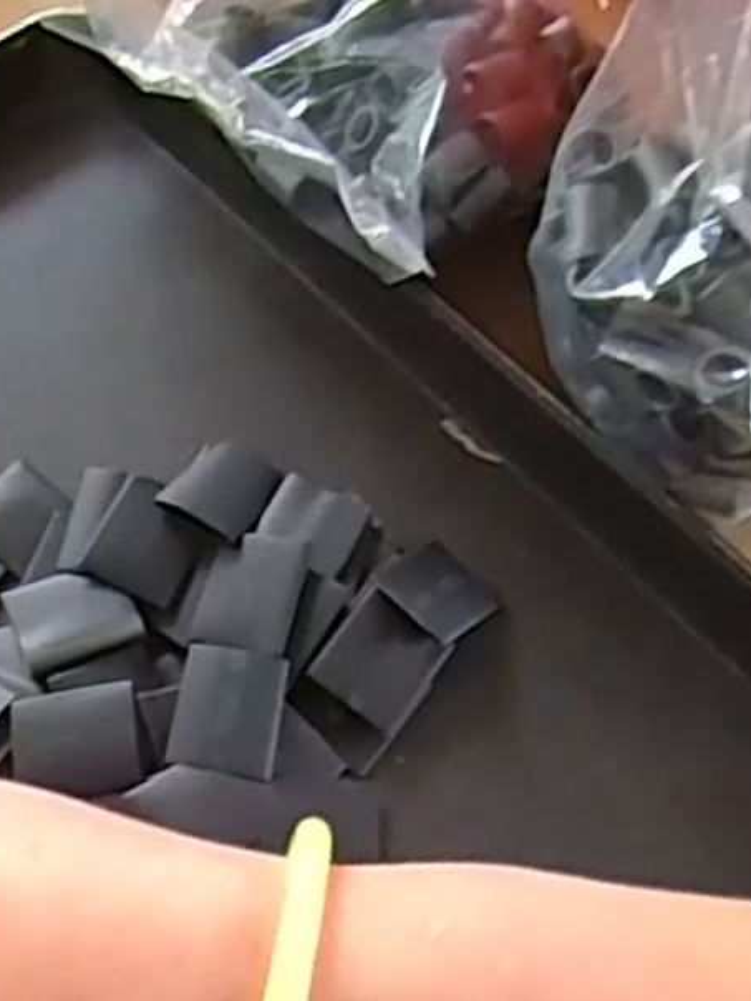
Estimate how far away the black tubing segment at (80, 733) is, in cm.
31.4
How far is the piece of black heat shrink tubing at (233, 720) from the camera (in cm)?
32.3
